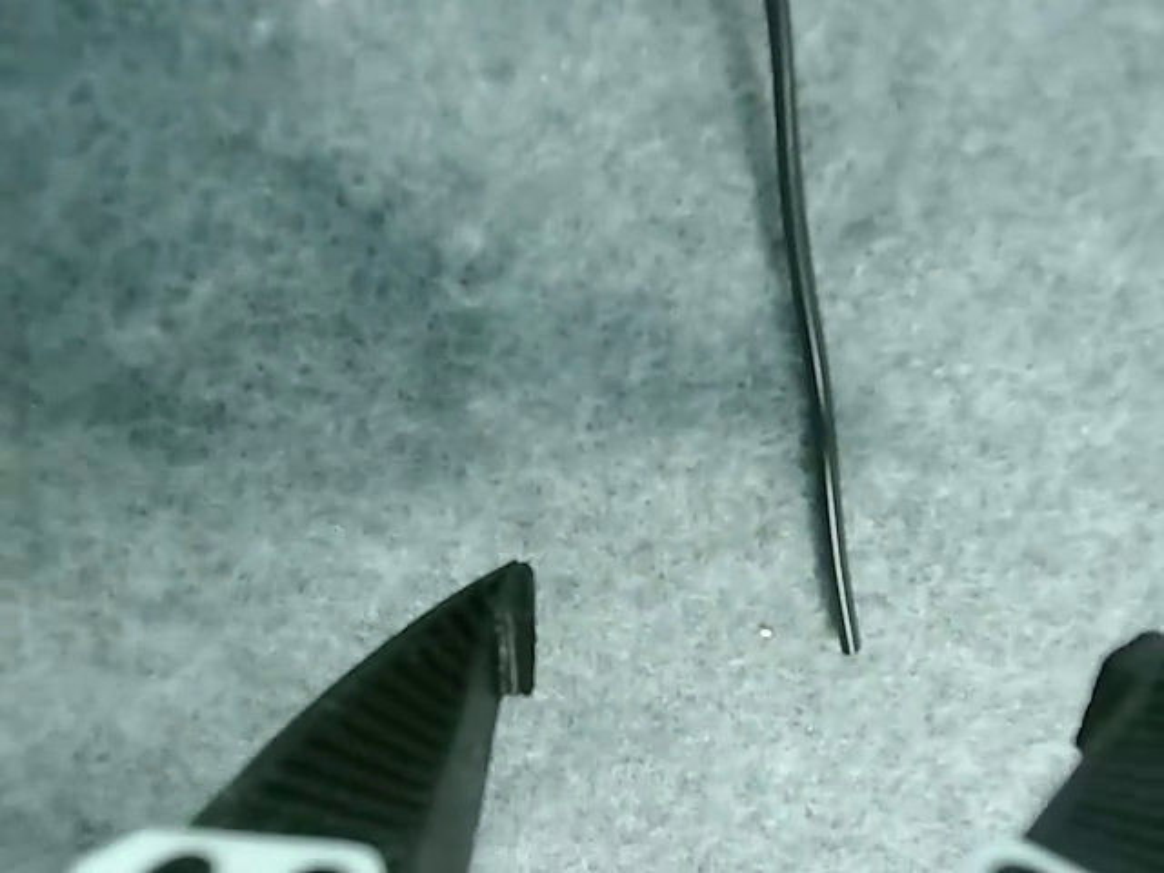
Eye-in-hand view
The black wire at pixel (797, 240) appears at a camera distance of 12.8 centimetres.
